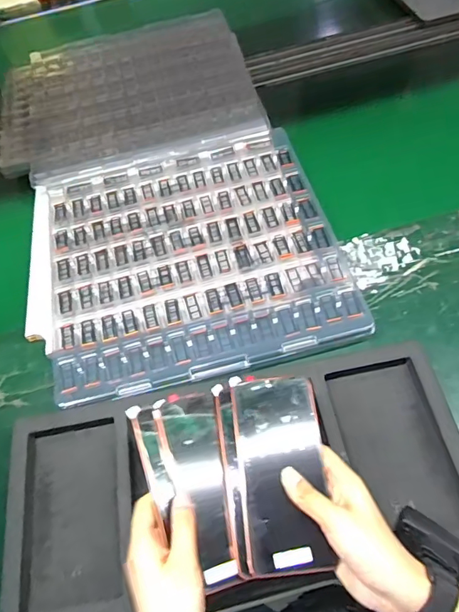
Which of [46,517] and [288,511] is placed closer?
[288,511]

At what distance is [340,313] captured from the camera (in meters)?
0.594

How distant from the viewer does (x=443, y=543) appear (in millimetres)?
399

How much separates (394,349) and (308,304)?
0.384 feet

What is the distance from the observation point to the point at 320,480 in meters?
0.423

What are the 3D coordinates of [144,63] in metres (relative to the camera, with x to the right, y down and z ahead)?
(-0.163, -0.465, 0.905)

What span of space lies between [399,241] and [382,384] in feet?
0.745

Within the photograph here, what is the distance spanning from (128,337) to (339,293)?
27.5 centimetres

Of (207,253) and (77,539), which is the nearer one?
(77,539)

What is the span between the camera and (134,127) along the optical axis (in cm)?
80.1

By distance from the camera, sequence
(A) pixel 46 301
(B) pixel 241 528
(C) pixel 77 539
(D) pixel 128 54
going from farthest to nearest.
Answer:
(D) pixel 128 54 → (A) pixel 46 301 → (C) pixel 77 539 → (B) pixel 241 528

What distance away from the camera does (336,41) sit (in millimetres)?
987

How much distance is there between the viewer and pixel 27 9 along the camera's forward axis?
1.211 metres

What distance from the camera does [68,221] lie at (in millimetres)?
724

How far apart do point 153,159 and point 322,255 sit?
1.086ft

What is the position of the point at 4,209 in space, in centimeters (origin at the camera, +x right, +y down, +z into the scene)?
(-72.1, -30.9, 151.7)

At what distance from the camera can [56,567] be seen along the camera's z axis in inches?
19.52

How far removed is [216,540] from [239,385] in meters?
0.140

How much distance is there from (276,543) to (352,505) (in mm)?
75

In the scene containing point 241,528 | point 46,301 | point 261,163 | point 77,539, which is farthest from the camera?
point 261,163

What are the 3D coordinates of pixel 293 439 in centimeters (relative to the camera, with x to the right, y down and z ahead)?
(6.1, 12.7, 44.8)

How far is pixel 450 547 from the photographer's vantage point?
0.397 metres

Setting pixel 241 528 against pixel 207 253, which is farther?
pixel 207 253
